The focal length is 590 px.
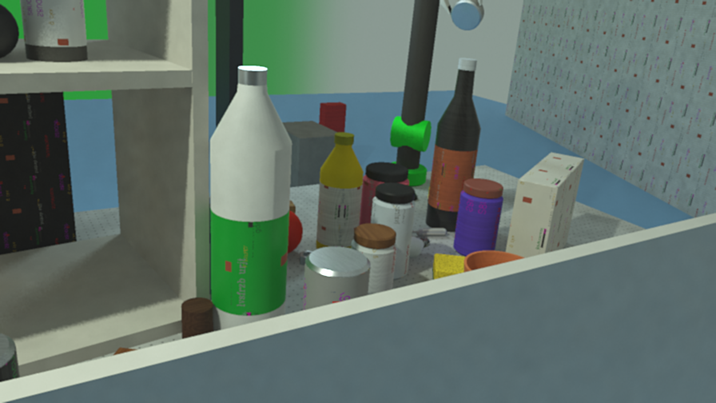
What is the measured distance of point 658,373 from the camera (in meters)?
0.763

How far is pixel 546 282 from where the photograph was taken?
1.853 feet

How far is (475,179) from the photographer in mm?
972

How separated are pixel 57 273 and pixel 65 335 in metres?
0.157

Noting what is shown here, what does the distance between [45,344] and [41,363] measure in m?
0.028

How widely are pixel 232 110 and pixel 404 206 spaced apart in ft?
1.002

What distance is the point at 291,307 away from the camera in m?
0.776

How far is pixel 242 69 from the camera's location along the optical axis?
0.611m

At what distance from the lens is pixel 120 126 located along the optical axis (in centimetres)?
83.0

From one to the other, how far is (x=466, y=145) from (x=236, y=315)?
52.2 centimetres

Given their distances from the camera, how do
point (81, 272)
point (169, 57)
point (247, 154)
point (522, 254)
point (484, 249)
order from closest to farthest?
point (247, 154)
point (169, 57)
point (81, 272)
point (522, 254)
point (484, 249)

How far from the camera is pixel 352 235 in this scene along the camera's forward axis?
3.069ft

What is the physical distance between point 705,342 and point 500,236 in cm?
36.2

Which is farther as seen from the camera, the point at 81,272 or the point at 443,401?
the point at 81,272

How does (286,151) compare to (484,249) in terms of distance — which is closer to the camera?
(286,151)

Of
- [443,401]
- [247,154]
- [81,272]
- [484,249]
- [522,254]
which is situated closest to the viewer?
[443,401]

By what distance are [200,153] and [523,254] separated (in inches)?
19.67

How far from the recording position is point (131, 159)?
81.3cm

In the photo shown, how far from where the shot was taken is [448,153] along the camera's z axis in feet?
3.356

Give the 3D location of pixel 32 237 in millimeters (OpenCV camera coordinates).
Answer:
(-476, 53, 866)

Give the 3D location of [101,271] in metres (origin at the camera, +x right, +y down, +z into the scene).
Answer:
(-0.343, 0.093, 0.792)

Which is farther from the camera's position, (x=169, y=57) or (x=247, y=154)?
(x=169, y=57)

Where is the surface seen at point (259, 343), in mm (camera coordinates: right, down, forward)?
(-68, 97, 407)
